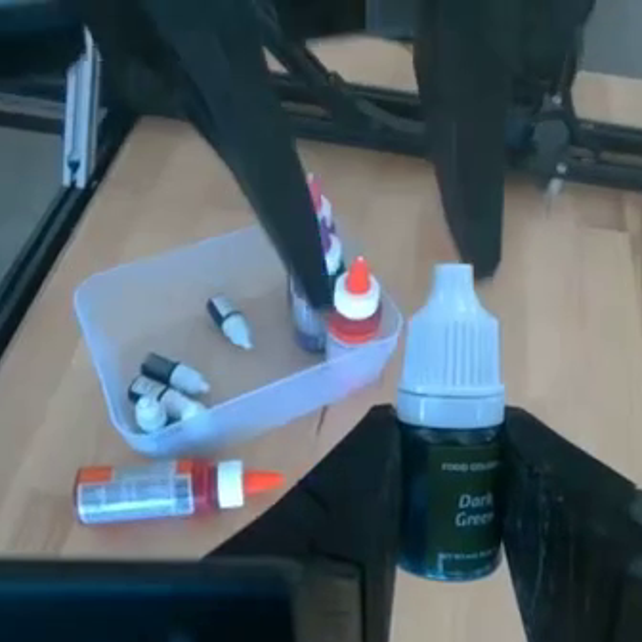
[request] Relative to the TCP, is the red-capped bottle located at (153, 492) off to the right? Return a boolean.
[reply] false
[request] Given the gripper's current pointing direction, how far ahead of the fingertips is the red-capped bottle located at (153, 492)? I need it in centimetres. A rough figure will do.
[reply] 21 centimetres
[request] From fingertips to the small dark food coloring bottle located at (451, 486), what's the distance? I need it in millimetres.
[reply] 14 millimetres
